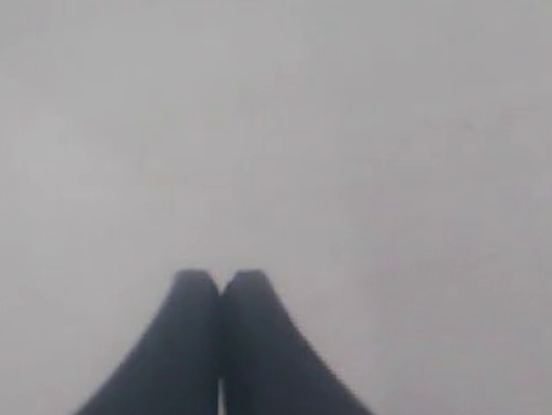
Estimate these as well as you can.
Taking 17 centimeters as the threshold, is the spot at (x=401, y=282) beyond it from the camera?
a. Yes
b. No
a
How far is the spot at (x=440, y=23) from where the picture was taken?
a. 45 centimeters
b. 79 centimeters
a
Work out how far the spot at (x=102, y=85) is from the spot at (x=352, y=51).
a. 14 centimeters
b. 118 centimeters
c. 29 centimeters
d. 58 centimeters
a
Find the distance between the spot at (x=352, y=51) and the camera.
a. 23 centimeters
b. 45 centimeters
b
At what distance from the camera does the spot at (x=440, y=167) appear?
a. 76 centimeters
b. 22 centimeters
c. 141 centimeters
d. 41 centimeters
d
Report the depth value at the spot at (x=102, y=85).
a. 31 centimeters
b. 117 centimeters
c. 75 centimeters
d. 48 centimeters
d
